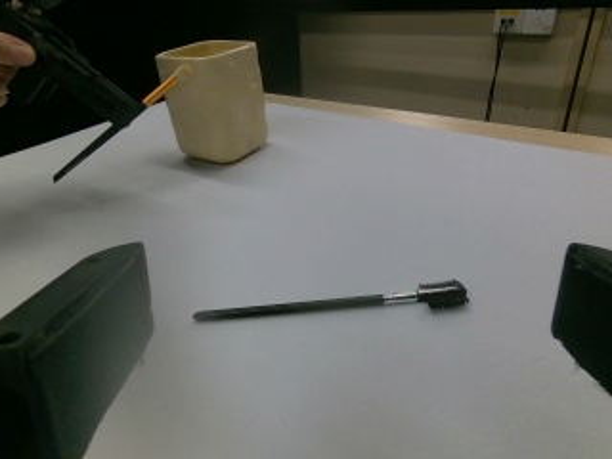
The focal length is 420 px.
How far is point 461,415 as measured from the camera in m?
0.183

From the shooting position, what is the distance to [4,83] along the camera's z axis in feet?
1.083

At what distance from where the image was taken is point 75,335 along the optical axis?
0.210ft

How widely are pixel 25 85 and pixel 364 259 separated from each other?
0.960 feet

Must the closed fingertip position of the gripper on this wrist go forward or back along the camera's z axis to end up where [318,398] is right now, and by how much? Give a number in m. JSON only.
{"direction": "forward", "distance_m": 0.087}

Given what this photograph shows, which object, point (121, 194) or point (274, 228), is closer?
point (274, 228)

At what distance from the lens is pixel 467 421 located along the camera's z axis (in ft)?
0.593

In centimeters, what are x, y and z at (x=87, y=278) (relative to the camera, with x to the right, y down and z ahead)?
(-3.8, 0.9, 7.3)

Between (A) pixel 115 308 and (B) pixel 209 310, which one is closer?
(A) pixel 115 308

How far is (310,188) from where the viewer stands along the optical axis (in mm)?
381

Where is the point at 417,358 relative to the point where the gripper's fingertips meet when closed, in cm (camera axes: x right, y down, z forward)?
(4.7, 6.0, 10.0)

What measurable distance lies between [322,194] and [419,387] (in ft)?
0.676

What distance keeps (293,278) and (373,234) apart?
0.073m

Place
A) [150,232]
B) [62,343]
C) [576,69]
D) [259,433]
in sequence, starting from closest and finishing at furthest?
[62,343]
[259,433]
[150,232]
[576,69]

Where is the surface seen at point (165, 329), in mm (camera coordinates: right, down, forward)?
(-84, 60, 249)

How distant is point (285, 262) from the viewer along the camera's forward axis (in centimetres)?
29.1

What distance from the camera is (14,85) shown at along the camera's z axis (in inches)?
12.77

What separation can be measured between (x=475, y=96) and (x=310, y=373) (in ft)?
4.775

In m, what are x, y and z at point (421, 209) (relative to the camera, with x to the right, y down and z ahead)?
(0.093, -0.016, 0.332)

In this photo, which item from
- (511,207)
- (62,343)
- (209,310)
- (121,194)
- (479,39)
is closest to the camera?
(62,343)

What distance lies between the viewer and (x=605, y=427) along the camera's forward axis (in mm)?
171

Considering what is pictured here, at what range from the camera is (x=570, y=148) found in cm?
43.2

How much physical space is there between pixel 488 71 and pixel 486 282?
1342 mm

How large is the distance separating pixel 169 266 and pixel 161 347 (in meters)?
0.076

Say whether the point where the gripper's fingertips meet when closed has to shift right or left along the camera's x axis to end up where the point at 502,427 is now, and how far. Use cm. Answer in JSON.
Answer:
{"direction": "right", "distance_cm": 7.4}

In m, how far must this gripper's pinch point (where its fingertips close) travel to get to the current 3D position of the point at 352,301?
0.141

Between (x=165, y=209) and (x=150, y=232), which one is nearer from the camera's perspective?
(x=150, y=232)
